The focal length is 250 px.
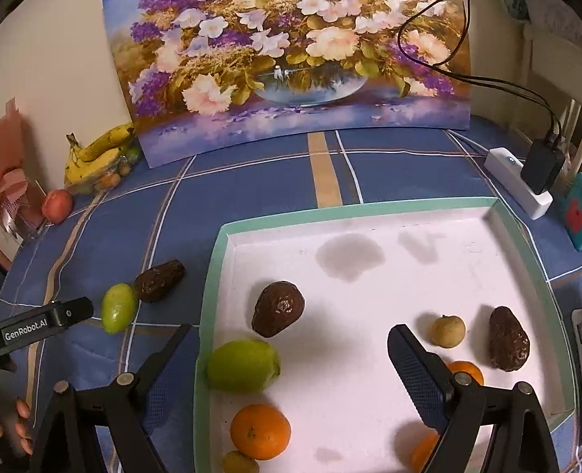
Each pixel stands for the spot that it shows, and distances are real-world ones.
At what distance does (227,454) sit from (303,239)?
192mm

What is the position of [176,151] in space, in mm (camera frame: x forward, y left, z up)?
(389, 199, 153)

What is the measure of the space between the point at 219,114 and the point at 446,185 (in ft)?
1.122

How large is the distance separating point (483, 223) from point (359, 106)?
9.75 inches

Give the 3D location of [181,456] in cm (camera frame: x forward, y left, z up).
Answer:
(12.3, 8.7, -16.8)

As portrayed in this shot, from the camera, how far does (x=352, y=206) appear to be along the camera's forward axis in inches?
8.61

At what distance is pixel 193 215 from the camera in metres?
0.288

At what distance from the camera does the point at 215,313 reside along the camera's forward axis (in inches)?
7.47

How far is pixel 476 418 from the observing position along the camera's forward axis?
42 mm

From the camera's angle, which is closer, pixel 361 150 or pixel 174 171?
pixel 361 150

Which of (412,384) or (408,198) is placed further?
(408,198)

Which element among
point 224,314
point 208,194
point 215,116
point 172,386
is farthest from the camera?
point 215,116

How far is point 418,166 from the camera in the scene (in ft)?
0.940

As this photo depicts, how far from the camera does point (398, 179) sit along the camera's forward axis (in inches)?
10.69

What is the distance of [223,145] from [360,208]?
0.273 metres

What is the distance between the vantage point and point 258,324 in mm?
172

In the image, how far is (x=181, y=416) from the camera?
0.483 ft
